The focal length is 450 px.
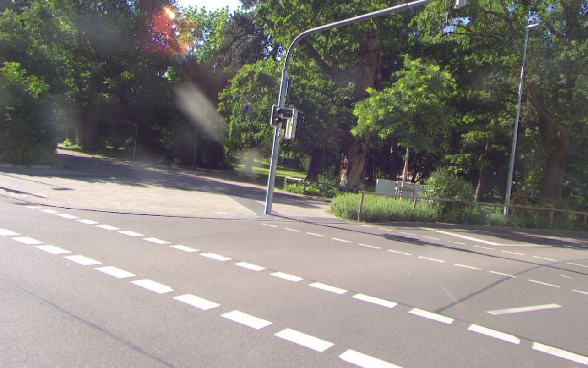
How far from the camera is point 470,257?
32.8 feet

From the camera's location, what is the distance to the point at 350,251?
899 centimetres

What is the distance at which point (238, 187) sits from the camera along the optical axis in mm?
23720

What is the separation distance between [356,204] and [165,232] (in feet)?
26.2

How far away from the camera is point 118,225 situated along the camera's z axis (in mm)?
9079

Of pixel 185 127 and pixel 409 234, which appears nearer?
pixel 409 234

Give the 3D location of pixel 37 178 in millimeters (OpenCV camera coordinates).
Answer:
(-9093, -175, 16249)

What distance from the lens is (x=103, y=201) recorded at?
12.5m

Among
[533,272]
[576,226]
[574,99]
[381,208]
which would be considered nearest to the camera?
[533,272]

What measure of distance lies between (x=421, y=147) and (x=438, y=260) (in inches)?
329

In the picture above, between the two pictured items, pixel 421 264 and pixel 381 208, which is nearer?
pixel 421 264

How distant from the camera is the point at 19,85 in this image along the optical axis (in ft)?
63.4

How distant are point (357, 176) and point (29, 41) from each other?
1871 cm

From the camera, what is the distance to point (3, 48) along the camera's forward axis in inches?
887

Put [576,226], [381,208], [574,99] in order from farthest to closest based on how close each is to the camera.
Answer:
[574,99] → [576,226] → [381,208]

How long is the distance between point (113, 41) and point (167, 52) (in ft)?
29.4

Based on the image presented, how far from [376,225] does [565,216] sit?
14128 mm

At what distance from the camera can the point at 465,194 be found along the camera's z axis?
667 inches

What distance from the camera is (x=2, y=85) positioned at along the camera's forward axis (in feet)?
64.3

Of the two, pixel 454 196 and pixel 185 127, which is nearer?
pixel 454 196

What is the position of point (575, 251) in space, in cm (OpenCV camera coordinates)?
(845, 193, 1344)

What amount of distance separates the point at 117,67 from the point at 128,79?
371 cm

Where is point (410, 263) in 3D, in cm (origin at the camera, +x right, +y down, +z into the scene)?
(217, 142, 843)
